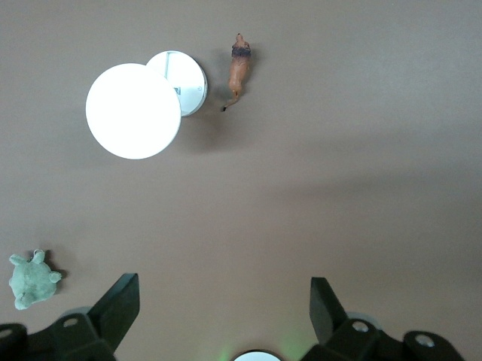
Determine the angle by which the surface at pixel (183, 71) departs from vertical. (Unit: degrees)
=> 83
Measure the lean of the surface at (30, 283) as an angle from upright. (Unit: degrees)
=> 50
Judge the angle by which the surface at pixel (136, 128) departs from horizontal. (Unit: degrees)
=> 7
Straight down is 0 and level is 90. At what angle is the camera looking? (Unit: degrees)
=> 12
